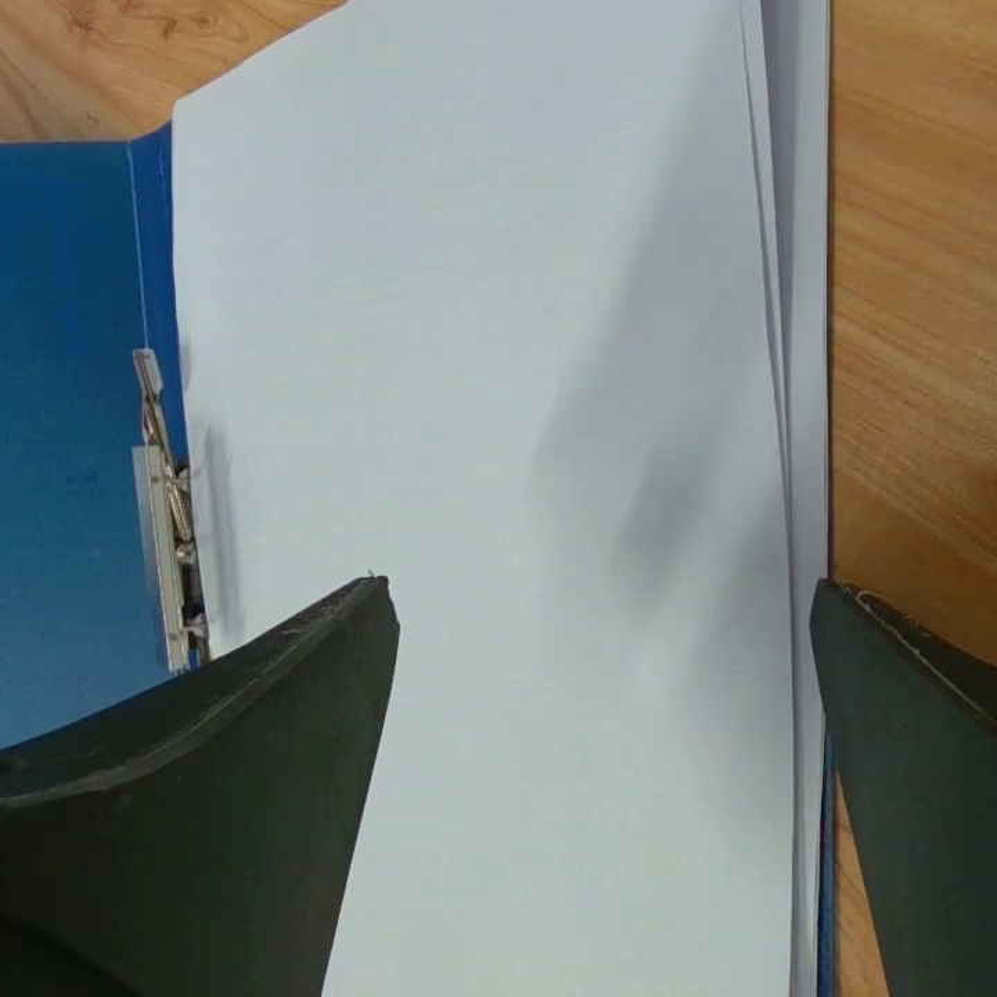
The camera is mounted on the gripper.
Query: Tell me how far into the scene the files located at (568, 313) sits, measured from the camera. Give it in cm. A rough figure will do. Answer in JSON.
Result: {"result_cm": 18}
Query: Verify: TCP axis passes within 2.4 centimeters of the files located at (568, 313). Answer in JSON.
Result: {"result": true}
